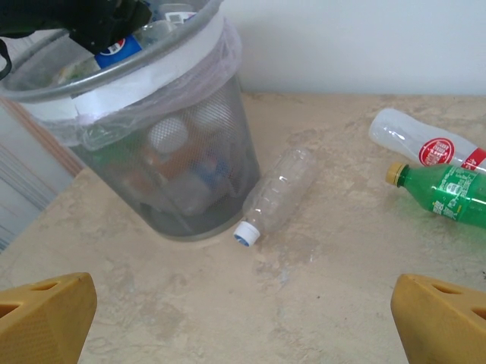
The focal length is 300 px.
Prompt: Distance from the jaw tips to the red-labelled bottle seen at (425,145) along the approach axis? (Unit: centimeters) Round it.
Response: 31 cm

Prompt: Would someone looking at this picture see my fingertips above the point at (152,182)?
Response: no

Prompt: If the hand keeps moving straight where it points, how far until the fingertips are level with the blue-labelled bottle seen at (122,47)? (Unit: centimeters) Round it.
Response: 23 cm

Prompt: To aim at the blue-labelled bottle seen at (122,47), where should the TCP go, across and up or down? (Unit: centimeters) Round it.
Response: left by 11 cm, up by 6 cm

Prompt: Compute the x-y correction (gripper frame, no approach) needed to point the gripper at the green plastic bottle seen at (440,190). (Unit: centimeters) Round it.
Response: right by 22 cm, down by 9 cm

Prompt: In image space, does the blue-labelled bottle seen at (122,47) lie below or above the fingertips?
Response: above

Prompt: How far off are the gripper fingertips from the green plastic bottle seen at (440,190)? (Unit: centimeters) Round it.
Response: 33 cm

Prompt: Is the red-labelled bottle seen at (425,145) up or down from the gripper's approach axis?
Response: down

